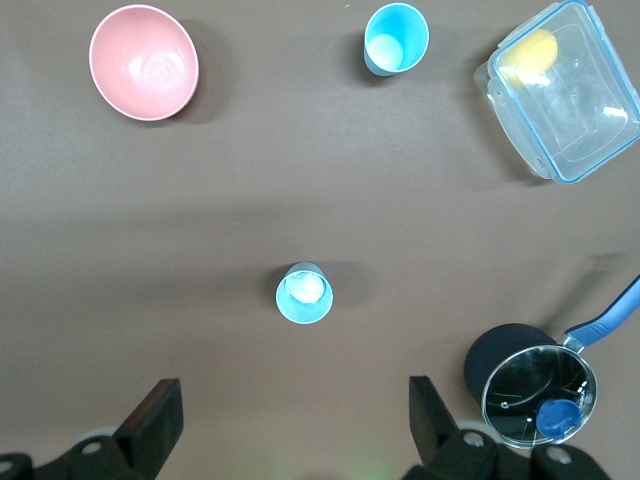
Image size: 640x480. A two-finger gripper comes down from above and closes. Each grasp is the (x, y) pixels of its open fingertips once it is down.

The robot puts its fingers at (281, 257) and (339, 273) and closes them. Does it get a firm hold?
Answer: No

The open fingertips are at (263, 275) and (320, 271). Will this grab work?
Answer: No

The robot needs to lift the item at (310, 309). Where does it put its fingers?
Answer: [[274, 286], [334, 289]]

